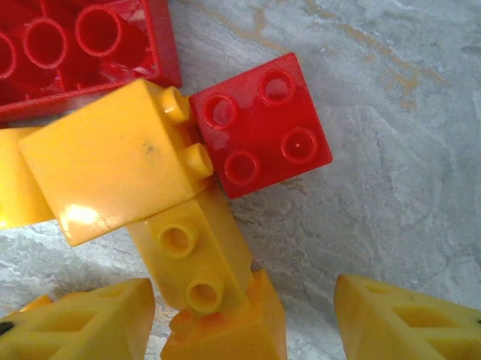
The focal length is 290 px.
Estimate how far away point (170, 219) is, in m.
0.076
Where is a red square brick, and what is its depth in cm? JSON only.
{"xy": [259, 124], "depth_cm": 8.0}
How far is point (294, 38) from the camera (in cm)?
9.4
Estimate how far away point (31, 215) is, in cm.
9.6
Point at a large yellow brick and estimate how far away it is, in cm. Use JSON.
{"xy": [113, 165], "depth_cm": 7.3}
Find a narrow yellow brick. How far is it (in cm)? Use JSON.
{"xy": [195, 262], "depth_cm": 7.8}
